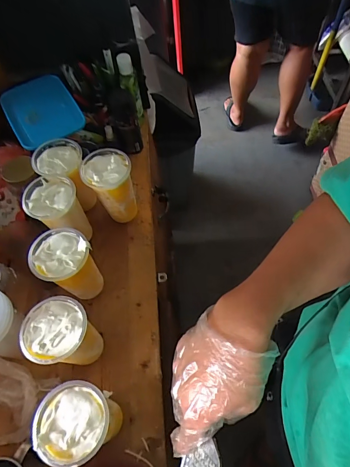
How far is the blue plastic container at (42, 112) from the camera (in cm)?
71.3
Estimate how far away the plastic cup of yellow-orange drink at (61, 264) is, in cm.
56.0
